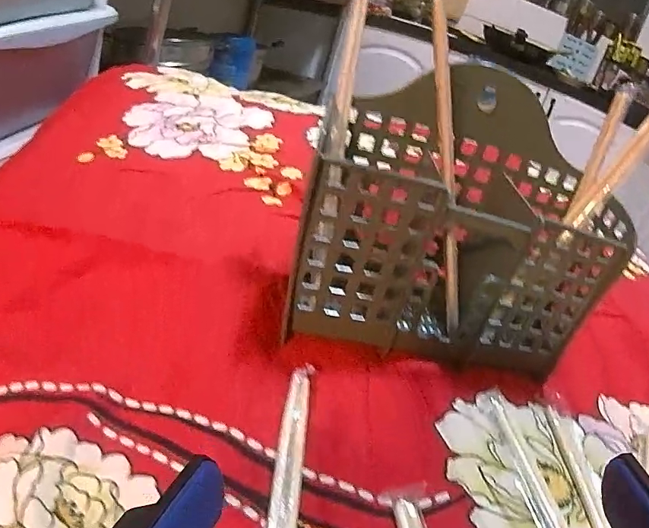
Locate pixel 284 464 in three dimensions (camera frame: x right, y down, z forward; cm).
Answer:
(-1.9, 8.2, 18.3)

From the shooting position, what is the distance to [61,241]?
0.280 meters

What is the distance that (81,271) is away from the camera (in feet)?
0.857

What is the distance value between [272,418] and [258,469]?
0.029 meters

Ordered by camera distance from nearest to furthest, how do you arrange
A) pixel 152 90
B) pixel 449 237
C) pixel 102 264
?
pixel 449 237 → pixel 102 264 → pixel 152 90

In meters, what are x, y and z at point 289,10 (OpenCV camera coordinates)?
(-0.176, -1.010, 1.676)

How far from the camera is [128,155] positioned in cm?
40.7

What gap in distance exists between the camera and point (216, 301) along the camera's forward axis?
0.266m

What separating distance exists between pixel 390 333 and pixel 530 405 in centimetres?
9.4

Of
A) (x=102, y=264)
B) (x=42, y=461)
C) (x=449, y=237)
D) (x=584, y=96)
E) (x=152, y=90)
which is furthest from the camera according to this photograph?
(x=584, y=96)

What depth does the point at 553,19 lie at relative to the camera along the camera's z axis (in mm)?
1863

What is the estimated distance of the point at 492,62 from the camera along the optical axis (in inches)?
62.20

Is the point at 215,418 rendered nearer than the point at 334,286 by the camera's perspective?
Yes

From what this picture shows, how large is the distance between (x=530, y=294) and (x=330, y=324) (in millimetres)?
111

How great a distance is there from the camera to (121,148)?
16.41 inches

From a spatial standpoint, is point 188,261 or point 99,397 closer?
point 99,397

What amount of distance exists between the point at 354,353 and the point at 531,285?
103mm

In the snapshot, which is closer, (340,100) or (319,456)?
(319,456)

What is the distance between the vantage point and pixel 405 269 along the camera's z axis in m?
0.232

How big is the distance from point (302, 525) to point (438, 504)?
6.1 cm

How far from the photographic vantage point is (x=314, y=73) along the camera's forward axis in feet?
5.826

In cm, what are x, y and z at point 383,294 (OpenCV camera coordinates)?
(3.0, 1.6, 24.2)

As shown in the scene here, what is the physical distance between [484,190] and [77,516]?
0.274 m
